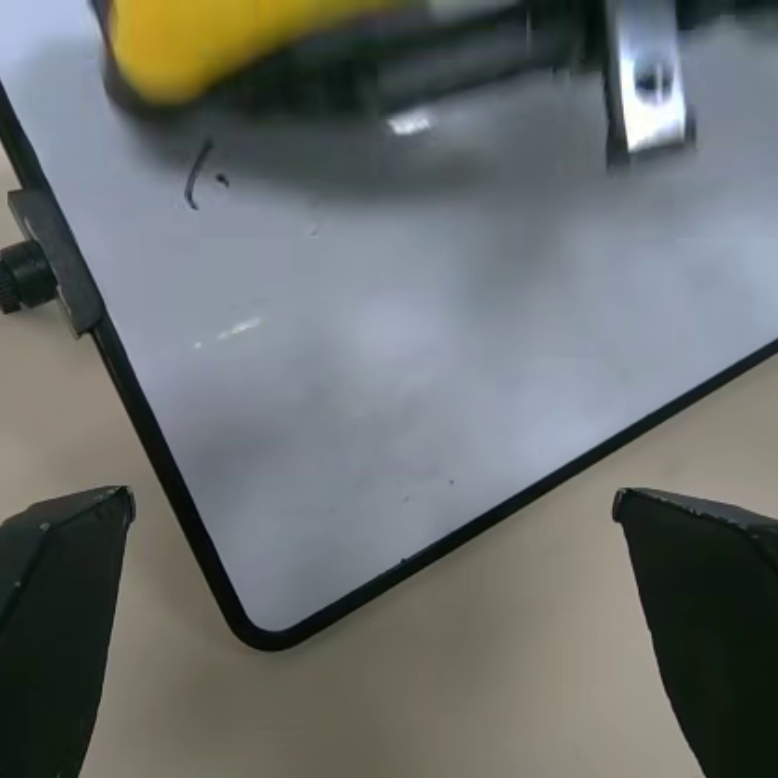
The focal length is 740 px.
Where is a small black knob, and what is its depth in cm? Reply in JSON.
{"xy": [17, 280], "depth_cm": 15.0}
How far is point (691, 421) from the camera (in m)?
0.237
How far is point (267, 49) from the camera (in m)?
0.132
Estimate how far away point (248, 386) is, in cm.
17.8
